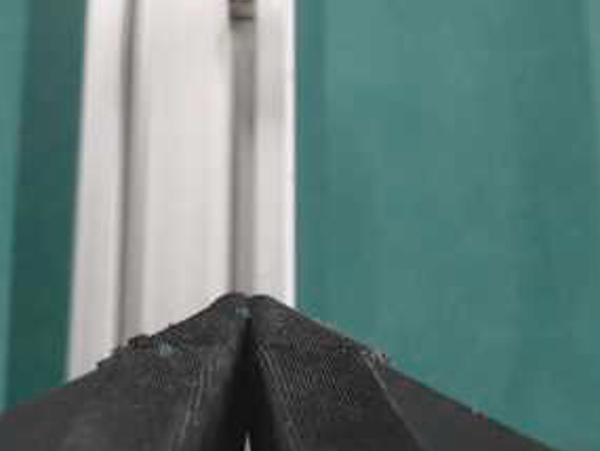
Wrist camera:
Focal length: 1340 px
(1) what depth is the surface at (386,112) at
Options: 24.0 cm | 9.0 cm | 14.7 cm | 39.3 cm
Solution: 39.3 cm
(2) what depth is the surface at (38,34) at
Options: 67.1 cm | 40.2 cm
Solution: 40.2 cm
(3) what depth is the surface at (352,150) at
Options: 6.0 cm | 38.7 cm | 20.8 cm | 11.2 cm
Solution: 38.7 cm
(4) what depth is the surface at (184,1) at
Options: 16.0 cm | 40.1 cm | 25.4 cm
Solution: 40.1 cm
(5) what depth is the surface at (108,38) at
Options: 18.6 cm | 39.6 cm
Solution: 39.6 cm
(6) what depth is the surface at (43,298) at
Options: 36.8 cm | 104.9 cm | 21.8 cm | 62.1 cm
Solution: 36.8 cm
